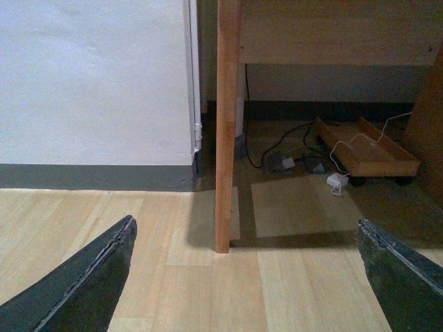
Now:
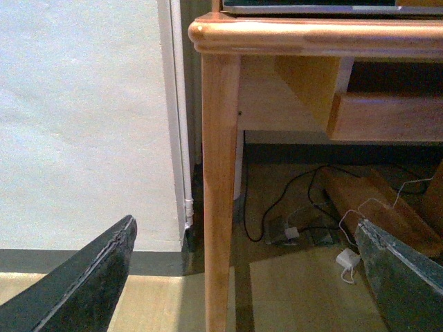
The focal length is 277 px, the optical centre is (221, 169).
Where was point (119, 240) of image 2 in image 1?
on the gripper
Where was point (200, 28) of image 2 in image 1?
moved
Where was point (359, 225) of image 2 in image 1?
on the gripper
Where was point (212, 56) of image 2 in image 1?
moved
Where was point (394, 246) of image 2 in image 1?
on the gripper
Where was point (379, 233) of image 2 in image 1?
on the gripper
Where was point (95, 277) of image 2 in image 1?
on the gripper
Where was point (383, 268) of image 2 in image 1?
on the gripper
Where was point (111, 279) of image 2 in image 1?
on the gripper
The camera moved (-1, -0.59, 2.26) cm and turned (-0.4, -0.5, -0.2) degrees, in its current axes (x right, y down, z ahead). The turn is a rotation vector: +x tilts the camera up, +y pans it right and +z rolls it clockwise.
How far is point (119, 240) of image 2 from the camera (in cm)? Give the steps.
Match in image 1: it moves with the camera, so can't triangulate
Depth by eye ≈ 8.5 cm
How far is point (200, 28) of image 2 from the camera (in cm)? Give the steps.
Match in image 1: it moved, so can't triangulate
Depth by eye ≈ 25.0 cm
